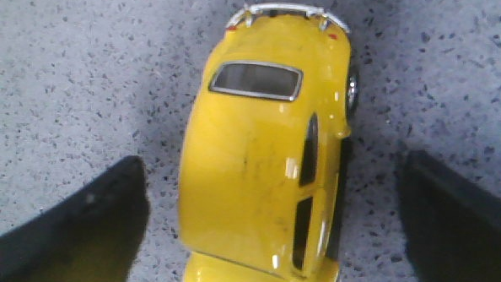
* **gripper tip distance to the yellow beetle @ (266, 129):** 24 mm
